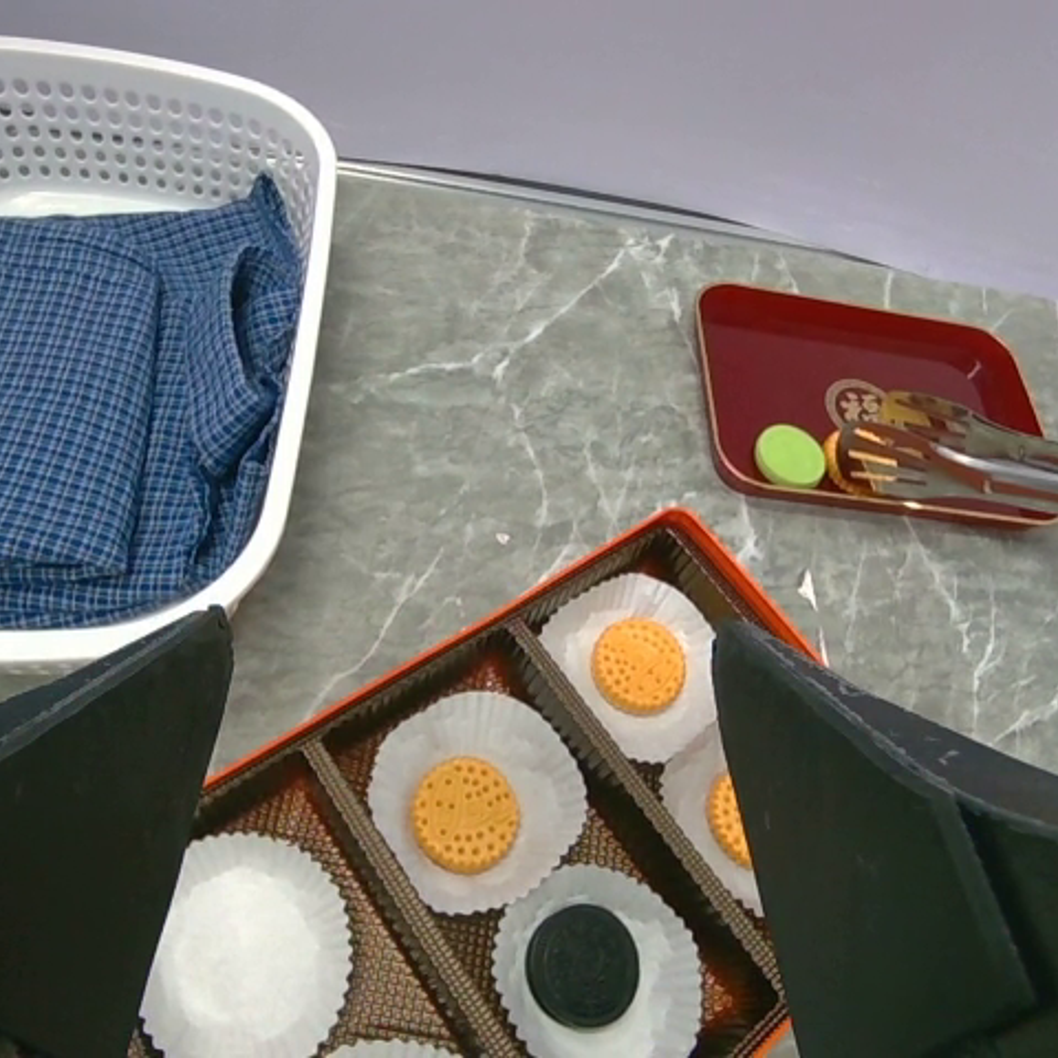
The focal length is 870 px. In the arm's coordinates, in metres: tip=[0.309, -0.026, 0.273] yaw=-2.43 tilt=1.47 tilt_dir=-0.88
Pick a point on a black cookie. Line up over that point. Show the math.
Black cookie: pixel (583, 957)
Going straight down, the gripper lands at: (368, 898)
Offset right in the image ≈ 0.091 m
Offset up in the image ≈ -0.017 m
Image right, in the arm's axes = (cos(yaw), sin(yaw)) = (cos(-2.43), sin(-2.43)) = (-0.757, -0.653)
Image up, in the arm's axes = (-sin(yaw), cos(yaw)) = (0.653, -0.757)
Move = offset right · image right + offset up · image up = 0.091 · (-0.757, -0.653) + (-0.017) · (0.653, -0.757) = (-0.080, -0.047) m
Target = tip + move = (0.309, -0.026) + (-0.080, -0.047) = (0.229, -0.073) m
Length of the move = √((-0.080)² + (-0.047)²) = 0.093 m
Lined up before the move (within 0.02 m)? 0.093 ≥ 0.02, so no
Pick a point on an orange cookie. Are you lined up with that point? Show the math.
Orange cookie: pixel (466, 814)
Going straight down, the gripper lands at: (368, 898)
Offset right in the image ≈ 0.039 m
Offset up in the image ≈ 0.038 m
Image right, in the arm's axes = (cos(yaw), sin(yaw)) = (cos(-2.43), sin(-2.43)) = (-0.757, -0.653)
Image up, in the arm's axes = (-sin(yaw), cos(yaw)) = (0.653, -0.757)
Move = offset right · image right + offset up · image up = 0.039 · (-0.757, -0.653) + 0.038 · (0.653, -0.757) = (-0.005, -0.054) m
Target = tip + move = (0.309, -0.026) + (-0.005, -0.054) = (0.304, -0.080) m
Length of the move = √((-0.005)² + (-0.054)²) = 0.054 m
Lined up (within 0.02 m)? 0.054 ≥ 0.02, so no
